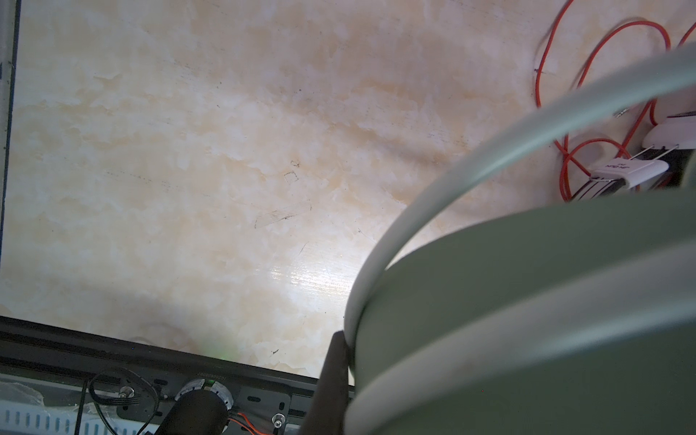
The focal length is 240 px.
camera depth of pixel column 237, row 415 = 0.29 m.
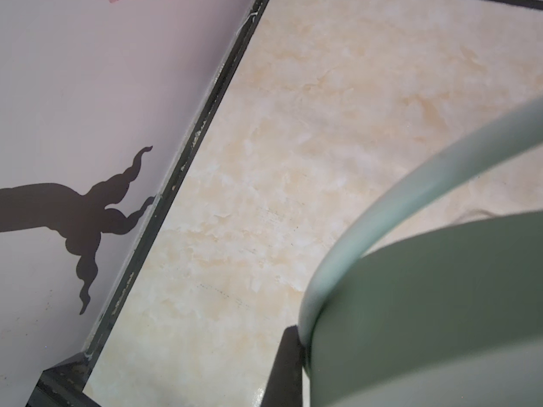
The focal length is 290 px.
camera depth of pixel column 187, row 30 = 0.46 m.
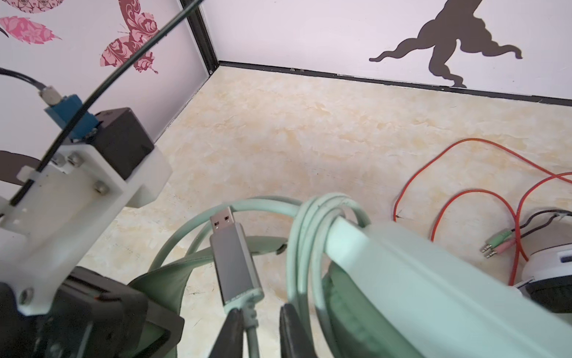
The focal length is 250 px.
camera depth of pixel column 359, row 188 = 0.44 m.
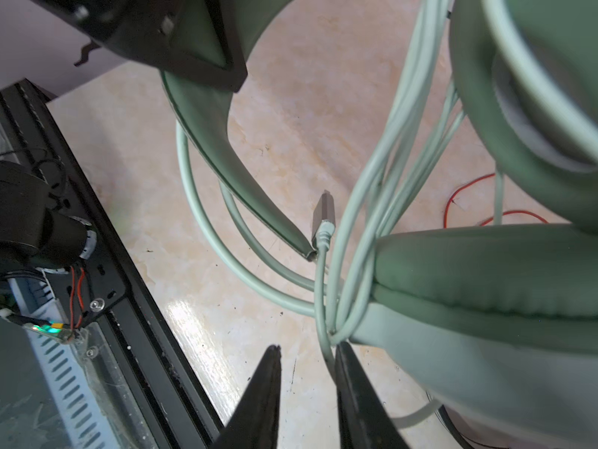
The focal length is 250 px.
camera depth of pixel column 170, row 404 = 0.30 m.
